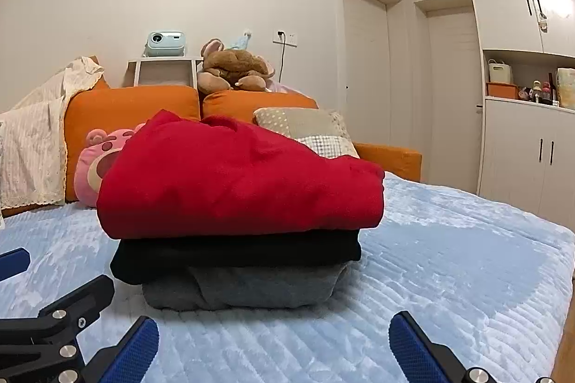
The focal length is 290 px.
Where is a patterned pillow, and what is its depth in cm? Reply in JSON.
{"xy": [322, 131], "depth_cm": 107.7}
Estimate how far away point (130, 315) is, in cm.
27.3
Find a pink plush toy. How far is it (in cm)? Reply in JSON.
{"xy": [103, 147], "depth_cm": 76.3}
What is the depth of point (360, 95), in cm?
203.4
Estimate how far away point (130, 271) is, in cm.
25.5
